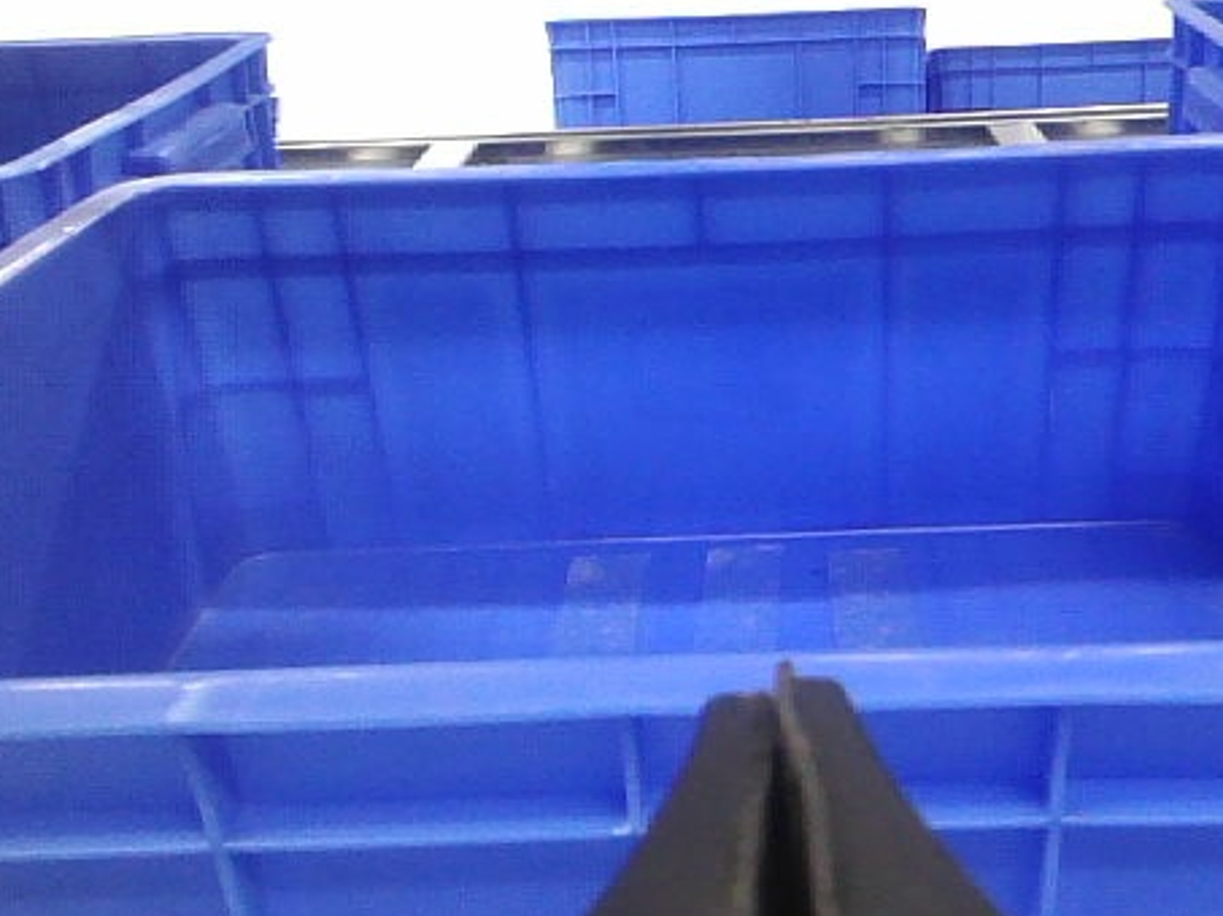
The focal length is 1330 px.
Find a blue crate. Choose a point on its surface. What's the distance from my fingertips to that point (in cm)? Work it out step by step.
Where the fingertips would meet: pixel (784, 788), depth ≈ 11.7 cm
Blue crate: pixel (773, 63), depth ≈ 153.0 cm
Forward = object depth - fingertip depth = 153.0 - 11.7 = 141.3 cm
Right of the fingertips ≈ 2.3 cm
Down from the fingertips ≈ -44.5 cm
Straight-line distance = √(forward² + right² + down²) = √(141.3² + 2.3² + (-44.5)²) = 148.2 cm
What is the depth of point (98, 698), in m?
0.211
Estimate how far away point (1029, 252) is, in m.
0.500
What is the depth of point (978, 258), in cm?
50.0
